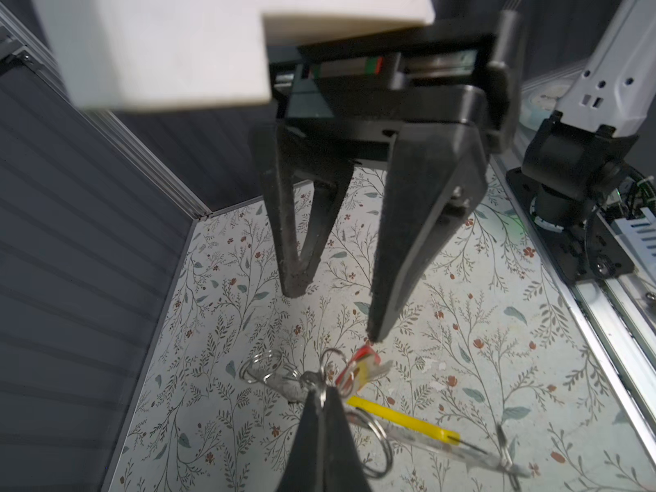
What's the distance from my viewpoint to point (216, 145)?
roughly 663 mm
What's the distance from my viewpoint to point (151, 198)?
roughly 691 mm
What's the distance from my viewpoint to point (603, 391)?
roughly 295 mm
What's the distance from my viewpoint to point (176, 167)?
roughly 714 mm
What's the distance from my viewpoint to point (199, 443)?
roughly 426 mm
